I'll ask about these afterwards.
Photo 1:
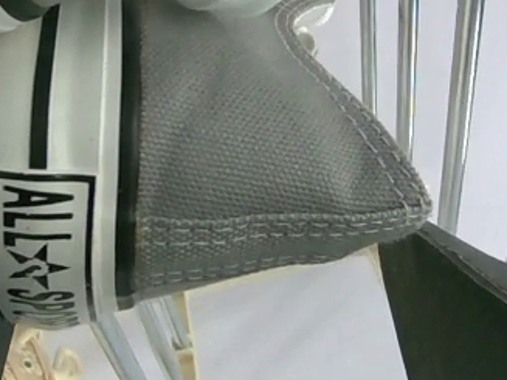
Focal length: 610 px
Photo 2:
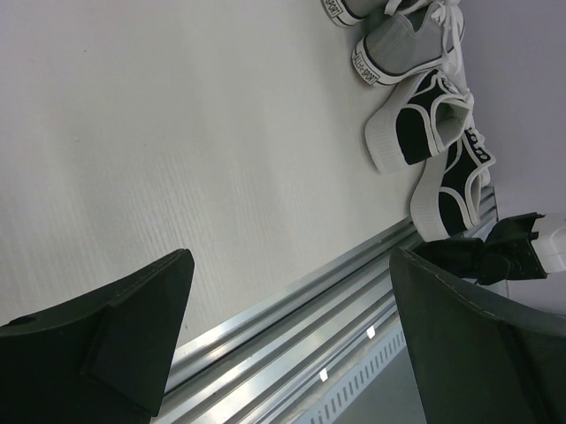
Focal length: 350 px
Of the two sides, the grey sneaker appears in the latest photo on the right.
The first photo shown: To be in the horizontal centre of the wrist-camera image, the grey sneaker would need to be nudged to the right.
